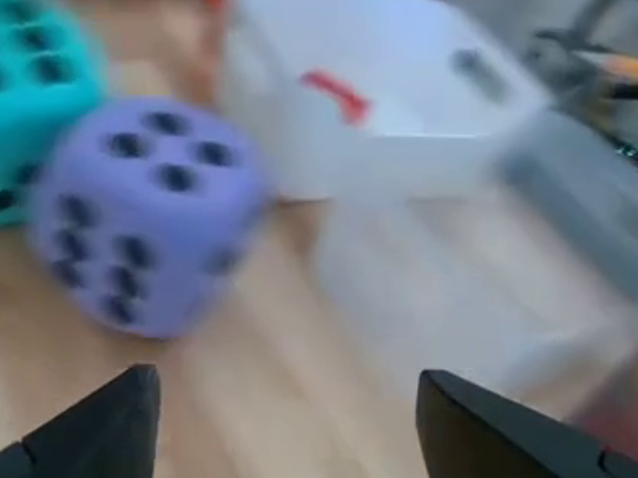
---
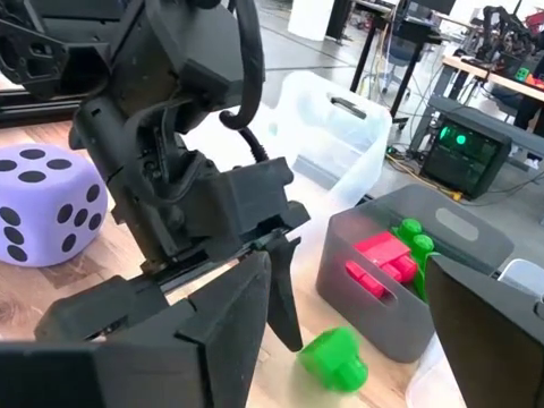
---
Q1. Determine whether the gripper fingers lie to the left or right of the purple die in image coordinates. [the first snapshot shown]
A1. Right

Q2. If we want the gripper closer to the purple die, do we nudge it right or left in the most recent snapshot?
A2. Left

